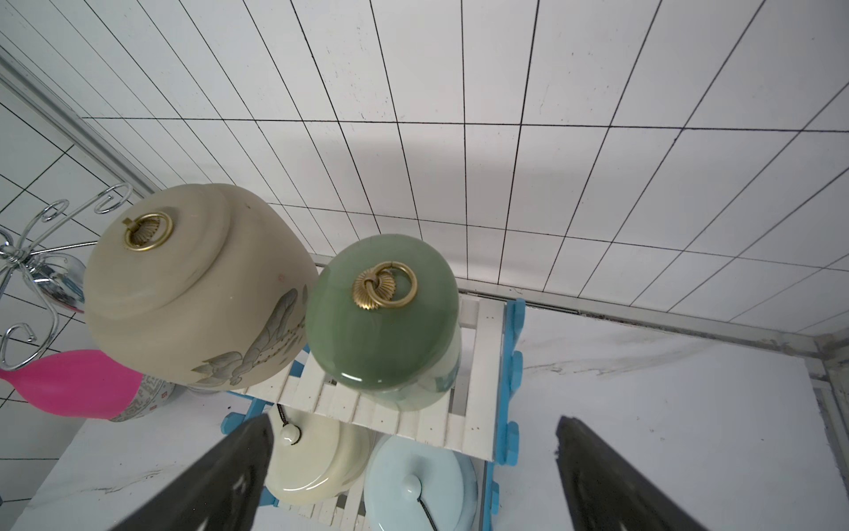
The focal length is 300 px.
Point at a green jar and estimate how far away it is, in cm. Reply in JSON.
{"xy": [384, 299], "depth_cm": 13.7}
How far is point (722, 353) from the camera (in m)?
0.425
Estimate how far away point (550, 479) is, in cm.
39.0
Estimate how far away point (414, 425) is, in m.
0.200
